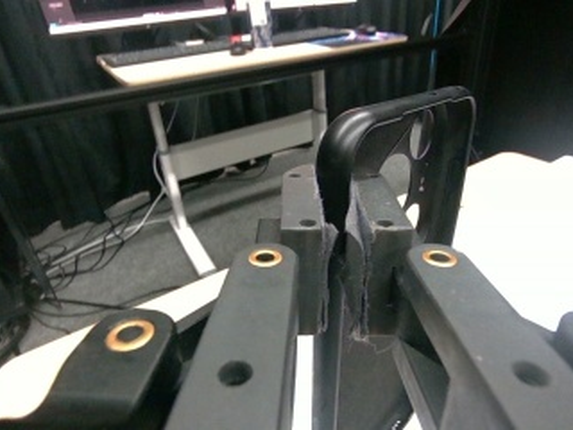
For this image, determine the depth of the spot at pixel (477,86).
1.39 m

For this image, determine the depth of the spot at pixel (439,86).
1.41 m

For this image, determine the depth of the spot at pixel (181,253).
1.65 m

For this image, determine the depth of the spot at pixel (427,400).
0.07 m

For this image, determine the depth of the spot at pixel (40,79).
1.59 m

